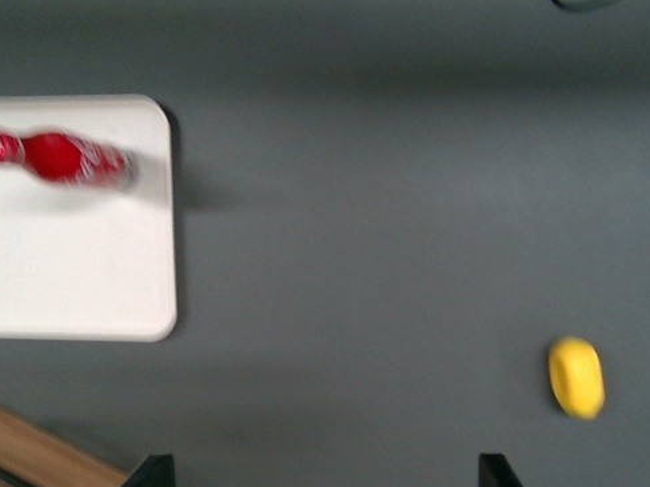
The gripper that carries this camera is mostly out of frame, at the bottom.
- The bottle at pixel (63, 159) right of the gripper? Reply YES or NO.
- NO
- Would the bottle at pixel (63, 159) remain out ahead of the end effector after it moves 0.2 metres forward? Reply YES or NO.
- YES
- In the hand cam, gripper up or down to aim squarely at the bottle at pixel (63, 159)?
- Up, in its own frame.
